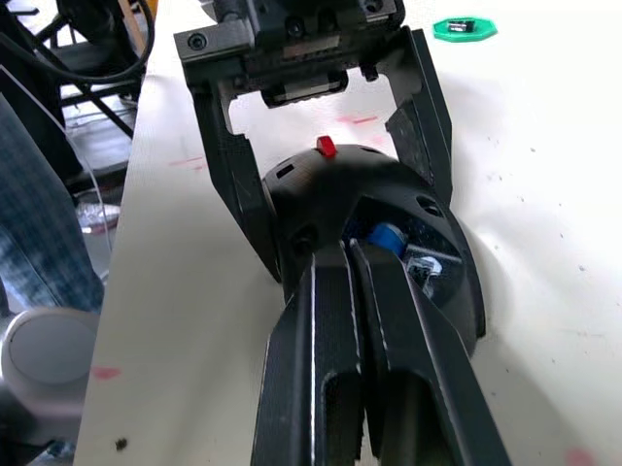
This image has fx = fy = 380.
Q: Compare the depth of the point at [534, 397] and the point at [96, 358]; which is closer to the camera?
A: point at [534, 397]
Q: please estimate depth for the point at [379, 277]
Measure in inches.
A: 2.9
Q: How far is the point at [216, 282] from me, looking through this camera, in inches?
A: 5.4
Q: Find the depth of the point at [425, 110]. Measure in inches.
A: 5.5
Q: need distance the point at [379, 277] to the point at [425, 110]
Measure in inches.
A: 3.5
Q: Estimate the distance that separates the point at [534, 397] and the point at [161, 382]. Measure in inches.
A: 4.1
